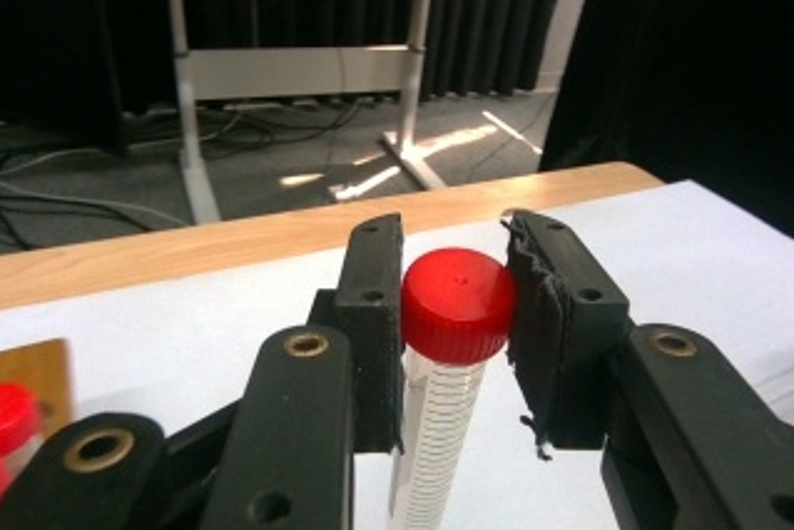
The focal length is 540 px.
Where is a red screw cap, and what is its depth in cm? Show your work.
Pixel: (459, 284)
Opposite edges: (457, 250), (457, 364)
Apparent size = 364 - 250 = 114 px
True size ≈ 2.1 cm
Distance = focal length × true size / apparent size = 540 × 2.1 / 114 = 9.9 cm
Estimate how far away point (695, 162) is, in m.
1.334
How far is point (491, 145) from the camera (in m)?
2.193
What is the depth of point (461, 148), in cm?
212.8
